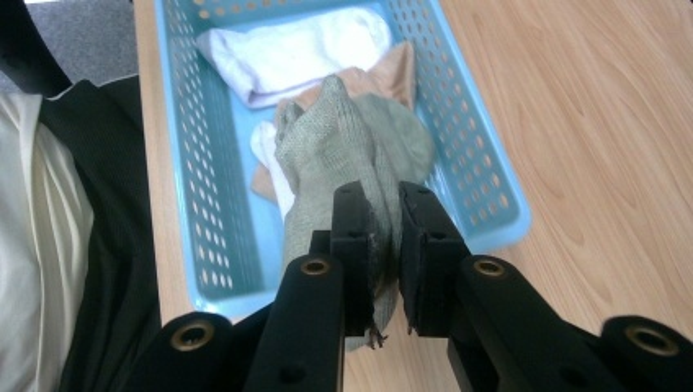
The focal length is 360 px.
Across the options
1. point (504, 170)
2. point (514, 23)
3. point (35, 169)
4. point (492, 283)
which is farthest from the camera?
point (514, 23)

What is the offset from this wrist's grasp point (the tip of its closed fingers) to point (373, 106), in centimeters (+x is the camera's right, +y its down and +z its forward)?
(1.2, -7.5, 15.0)

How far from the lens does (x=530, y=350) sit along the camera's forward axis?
2.02 inches

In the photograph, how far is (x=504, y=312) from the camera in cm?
5.9

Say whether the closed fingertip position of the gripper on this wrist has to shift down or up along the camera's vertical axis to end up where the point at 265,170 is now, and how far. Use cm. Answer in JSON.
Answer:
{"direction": "up", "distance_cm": 3.0}

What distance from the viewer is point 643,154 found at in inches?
13.18

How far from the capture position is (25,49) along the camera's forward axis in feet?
1.471

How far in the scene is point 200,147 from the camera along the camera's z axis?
0.270 meters

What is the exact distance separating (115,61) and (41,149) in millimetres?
978

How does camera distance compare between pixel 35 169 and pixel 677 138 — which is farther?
pixel 677 138

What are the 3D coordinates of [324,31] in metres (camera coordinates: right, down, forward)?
(-0.020, -0.164, 0.351)

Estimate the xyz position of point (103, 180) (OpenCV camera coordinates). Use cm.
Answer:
(-22.3, -1.5, 32.6)

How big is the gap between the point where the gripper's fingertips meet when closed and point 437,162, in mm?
221

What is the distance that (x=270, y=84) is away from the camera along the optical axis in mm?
326

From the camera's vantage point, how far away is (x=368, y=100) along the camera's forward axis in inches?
10.32

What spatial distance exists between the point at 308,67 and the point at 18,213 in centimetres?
26.1

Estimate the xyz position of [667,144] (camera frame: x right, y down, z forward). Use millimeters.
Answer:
(311, -51, 340)

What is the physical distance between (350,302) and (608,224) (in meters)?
0.326

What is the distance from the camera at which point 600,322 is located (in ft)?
0.930

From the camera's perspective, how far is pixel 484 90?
34.9cm

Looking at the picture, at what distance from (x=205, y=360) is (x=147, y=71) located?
0.357 m

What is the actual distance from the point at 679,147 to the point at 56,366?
0.576m

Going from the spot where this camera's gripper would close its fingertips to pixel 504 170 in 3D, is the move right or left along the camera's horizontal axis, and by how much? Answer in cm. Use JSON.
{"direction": "right", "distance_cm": 9.5}

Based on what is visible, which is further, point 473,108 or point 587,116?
point 587,116

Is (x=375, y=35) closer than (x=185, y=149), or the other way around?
(x=185, y=149)

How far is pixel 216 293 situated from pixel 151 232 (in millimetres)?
134

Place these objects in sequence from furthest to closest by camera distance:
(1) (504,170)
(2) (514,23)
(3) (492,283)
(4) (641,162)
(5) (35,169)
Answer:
(2) (514,23) → (4) (641,162) → (5) (35,169) → (1) (504,170) → (3) (492,283)
